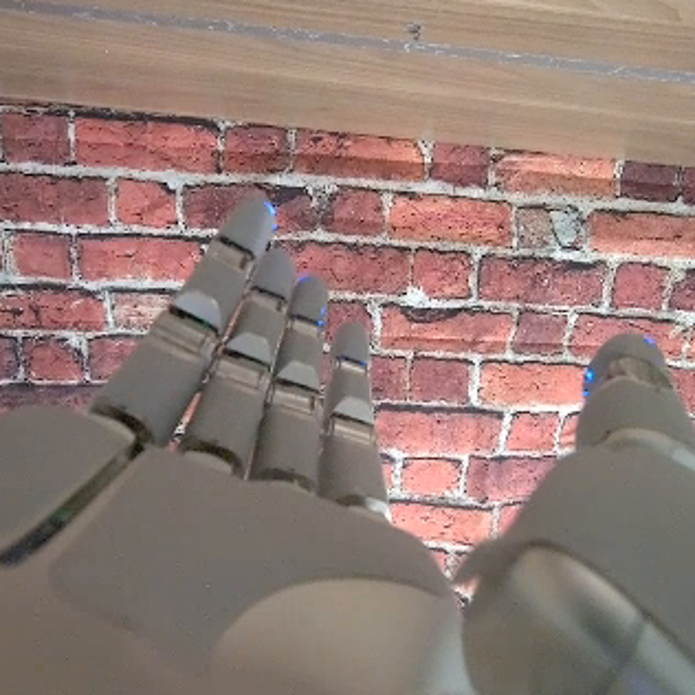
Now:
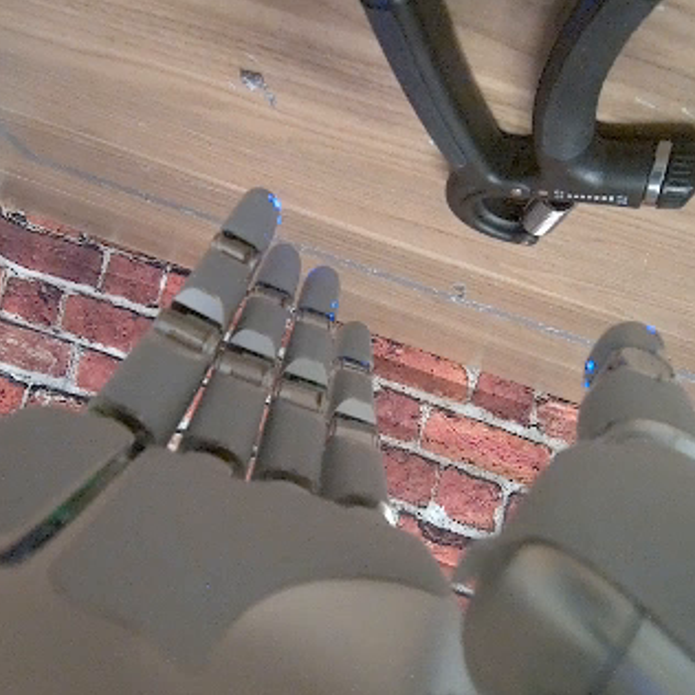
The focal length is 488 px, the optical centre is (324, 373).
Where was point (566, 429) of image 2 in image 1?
[524, 181]
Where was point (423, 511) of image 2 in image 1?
[403, 297]
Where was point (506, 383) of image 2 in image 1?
[461, 148]
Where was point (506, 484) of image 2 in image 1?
[476, 250]
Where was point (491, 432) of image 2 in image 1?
[453, 203]
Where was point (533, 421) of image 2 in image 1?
[492, 181]
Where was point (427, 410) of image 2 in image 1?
[389, 198]
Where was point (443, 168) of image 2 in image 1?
out of view
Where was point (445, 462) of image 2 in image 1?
[415, 246]
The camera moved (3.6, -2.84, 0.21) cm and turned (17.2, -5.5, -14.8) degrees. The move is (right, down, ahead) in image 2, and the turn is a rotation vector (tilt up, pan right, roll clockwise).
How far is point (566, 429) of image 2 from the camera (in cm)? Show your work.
Same point in image 1: (524, 181)
Lens distortion: small, but non-square pixels can throw off triangulation
Depth ≈ 67.5 cm
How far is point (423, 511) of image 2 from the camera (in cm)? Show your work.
Same point in image 1: (403, 297)
Lens distortion: small, but non-square pixels can throw off triangulation
Depth ≈ 65.3 cm
